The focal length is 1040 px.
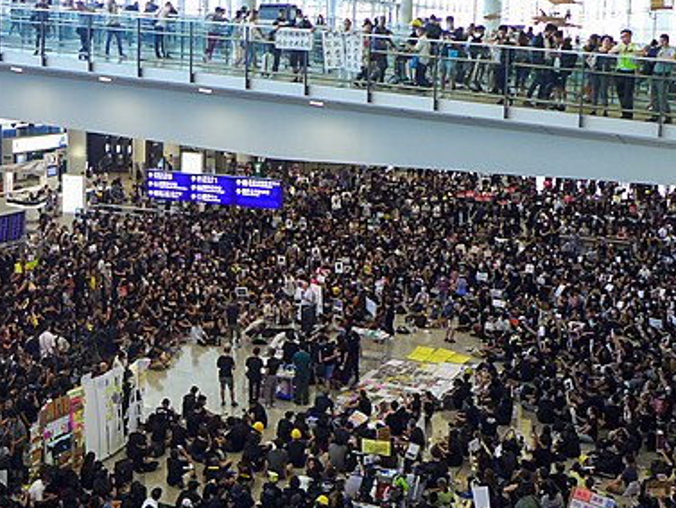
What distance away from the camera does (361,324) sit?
21664mm

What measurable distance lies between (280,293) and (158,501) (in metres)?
10.8

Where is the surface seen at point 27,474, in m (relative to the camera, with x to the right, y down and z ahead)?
(-4.19, 3.00, 13.89)

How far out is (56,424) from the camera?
14185 millimetres

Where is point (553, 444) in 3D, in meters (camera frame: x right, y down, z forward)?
(3.08, 2.75, 16.05)

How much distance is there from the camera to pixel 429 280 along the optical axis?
81.2 feet

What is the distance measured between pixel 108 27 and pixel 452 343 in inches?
375

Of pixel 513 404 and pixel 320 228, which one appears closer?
pixel 513 404

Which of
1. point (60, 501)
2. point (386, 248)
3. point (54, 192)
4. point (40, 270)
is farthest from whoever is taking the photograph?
point (54, 192)

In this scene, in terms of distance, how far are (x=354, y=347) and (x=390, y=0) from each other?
4142 cm

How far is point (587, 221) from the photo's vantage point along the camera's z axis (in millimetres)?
32677

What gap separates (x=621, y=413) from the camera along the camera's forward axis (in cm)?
1665

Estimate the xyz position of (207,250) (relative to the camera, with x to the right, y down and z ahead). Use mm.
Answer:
(-3386, -88, 26893)

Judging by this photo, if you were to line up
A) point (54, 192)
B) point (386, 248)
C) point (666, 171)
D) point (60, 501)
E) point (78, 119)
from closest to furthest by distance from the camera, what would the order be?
point (60, 501), point (666, 171), point (78, 119), point (386, 248), point (54, 192)

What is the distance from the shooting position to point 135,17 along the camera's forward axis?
17.4m

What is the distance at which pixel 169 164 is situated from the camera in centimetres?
4308

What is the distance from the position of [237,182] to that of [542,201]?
14962mm

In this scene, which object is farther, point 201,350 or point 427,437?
point 201,350

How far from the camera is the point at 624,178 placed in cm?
1557

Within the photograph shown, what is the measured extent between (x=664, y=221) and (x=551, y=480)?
22.0 m

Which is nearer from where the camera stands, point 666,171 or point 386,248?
point 666,171

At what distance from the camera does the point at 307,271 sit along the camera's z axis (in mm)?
25136

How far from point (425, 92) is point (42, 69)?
7.38 m
